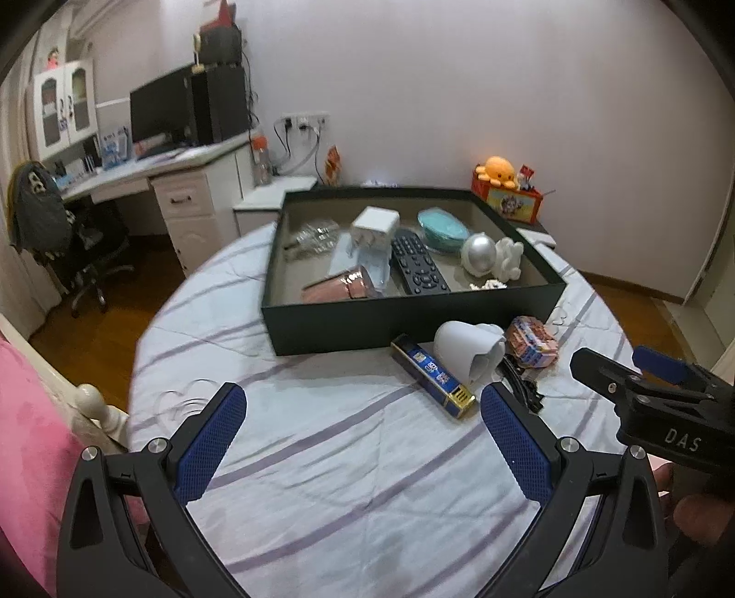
- Say the depth of the spot at (212, 170).
A: 36 inches
B: 60 inches
- A: 36 inches
- Distance of the spot at (277, 142) from the lens?
A: 13 inches
B: 26 inches
C: 7 inches
D: 49 inches
- D: 49 inches
- Estimate the distance that separates the spot at (277, 142) and the spot at (367, 323).
A: 55 inches
B: 30 inches
- A: 55 inches
- Need depth of the spot at (316, 109) from the camera.
A: 45 inches
B: 97 inches
C: 21 inches
- A: 45 inches
- What depth would a depth sensor at the camera report for the spot at (508, 120)?
A: 41 inches
B: 22 inches
- A: 41 inches
- Tell me the distance from the viewpoint to the spot at (367, 323).
A: 8 inches
B: 2 inches
C: 4 inches
D: 1 inch
- A: 8 inches
